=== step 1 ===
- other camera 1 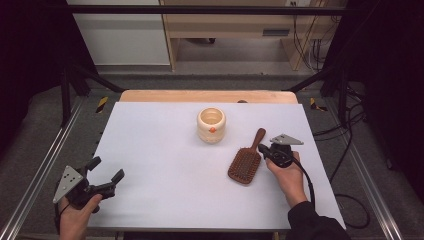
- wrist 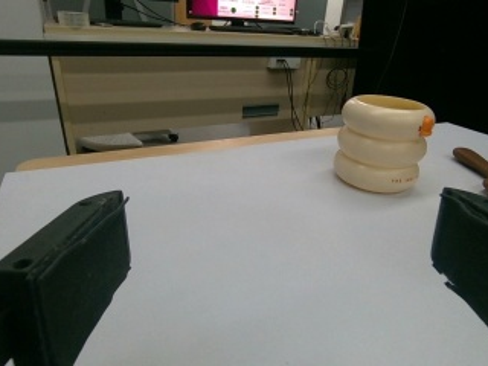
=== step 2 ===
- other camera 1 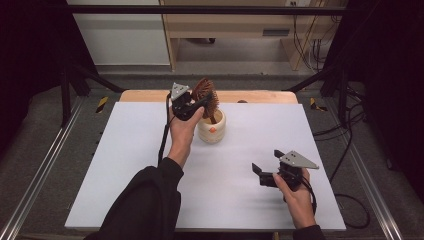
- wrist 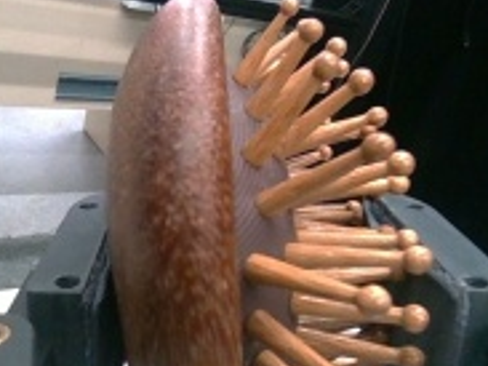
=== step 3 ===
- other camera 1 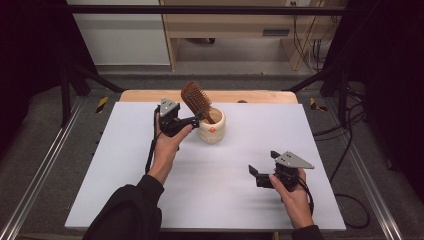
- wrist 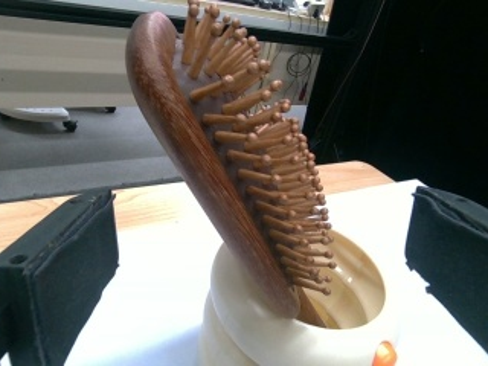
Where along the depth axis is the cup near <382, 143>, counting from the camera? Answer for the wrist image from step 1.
361mm
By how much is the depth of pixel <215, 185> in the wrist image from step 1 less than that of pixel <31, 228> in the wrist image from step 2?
1048mm
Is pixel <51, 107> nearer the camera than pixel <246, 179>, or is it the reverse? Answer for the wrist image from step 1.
pixel <246, 179>
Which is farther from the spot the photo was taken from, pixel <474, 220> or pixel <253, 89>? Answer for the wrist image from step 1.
pixel <253, 89>
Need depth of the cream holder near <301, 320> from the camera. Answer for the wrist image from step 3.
149mm
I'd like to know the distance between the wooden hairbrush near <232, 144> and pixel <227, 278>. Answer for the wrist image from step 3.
91mm
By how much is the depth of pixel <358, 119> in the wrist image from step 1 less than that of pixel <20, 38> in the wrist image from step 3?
646mm
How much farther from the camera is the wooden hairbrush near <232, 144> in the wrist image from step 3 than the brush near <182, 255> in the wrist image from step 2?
27mm
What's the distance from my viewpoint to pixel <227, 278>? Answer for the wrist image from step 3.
164mm
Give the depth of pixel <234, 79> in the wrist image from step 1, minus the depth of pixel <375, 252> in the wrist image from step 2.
1472mm
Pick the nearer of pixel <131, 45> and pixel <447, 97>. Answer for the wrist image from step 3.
pixel <131, 45>
